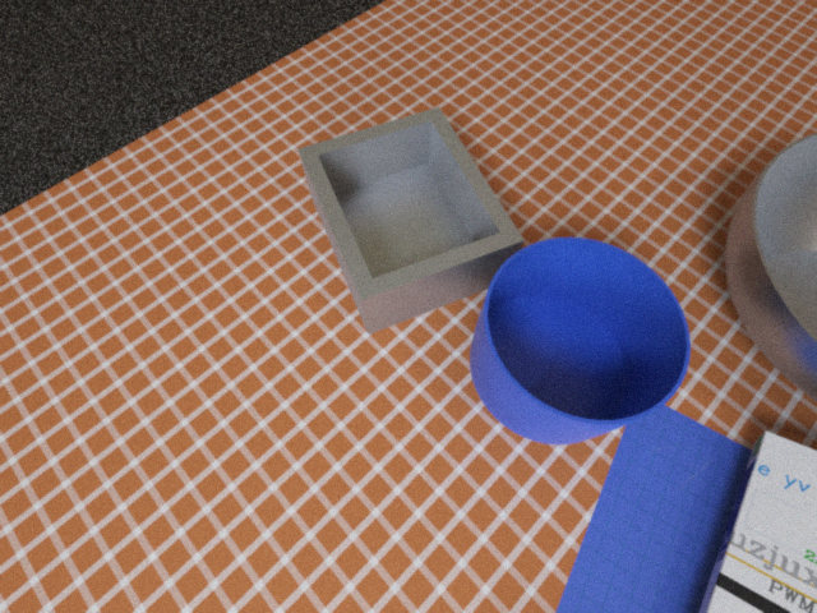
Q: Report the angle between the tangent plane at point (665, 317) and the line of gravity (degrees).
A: Around 0 degrees
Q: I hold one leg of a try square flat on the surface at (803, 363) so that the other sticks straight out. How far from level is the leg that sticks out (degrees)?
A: Around 9 degrees
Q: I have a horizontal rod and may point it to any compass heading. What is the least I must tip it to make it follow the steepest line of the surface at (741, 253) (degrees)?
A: Around 83 degrees
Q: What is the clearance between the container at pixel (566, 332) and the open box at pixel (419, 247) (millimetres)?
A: Around 10 mm
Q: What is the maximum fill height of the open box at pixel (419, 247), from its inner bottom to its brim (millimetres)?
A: Around 32 mm
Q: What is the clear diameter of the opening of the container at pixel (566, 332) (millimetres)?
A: Around 80 mm
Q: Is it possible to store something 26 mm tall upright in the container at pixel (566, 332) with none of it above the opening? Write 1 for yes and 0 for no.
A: 1
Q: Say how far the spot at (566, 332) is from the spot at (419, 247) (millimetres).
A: Around 92 mm
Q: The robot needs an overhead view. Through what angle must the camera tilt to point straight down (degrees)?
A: Around 26 degrees
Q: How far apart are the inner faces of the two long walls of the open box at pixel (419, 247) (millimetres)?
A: Around 67 mm
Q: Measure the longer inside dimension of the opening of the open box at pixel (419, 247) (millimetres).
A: Around 82 mm
